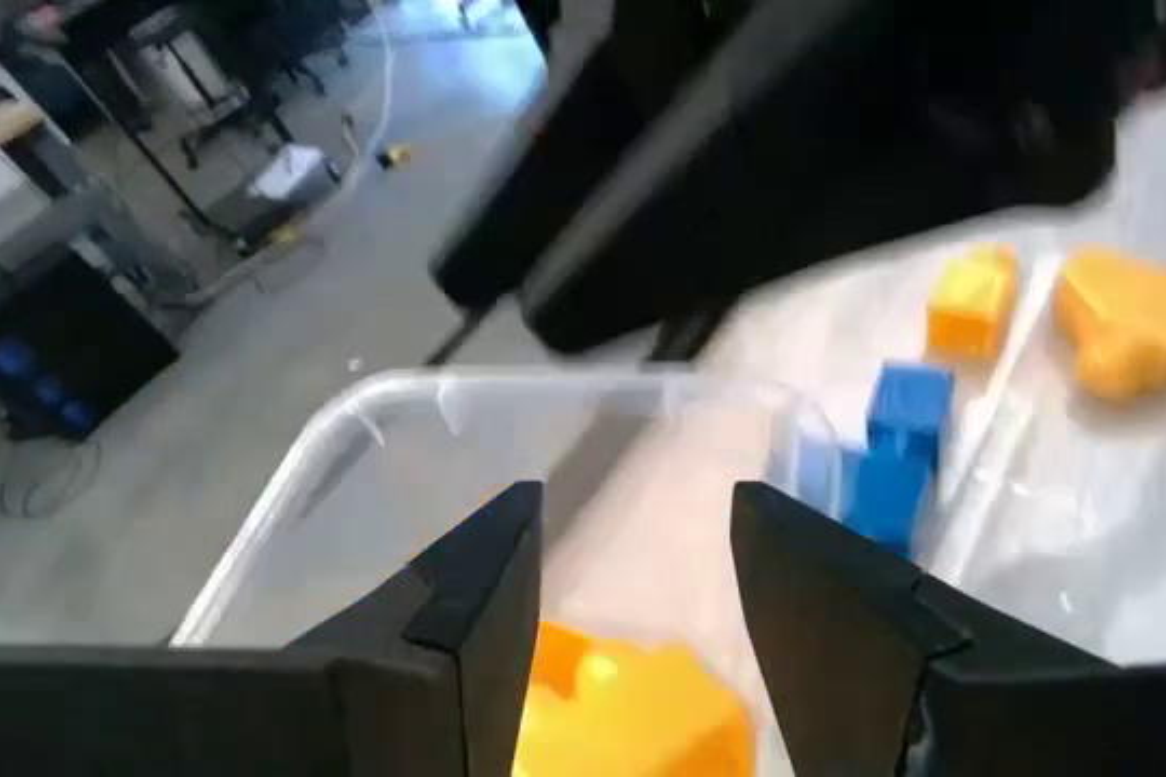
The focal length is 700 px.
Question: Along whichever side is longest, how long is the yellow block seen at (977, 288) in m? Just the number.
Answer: 0.057

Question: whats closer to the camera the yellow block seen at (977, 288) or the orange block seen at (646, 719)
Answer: orange block

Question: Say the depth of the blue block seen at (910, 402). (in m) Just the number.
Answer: 0.319

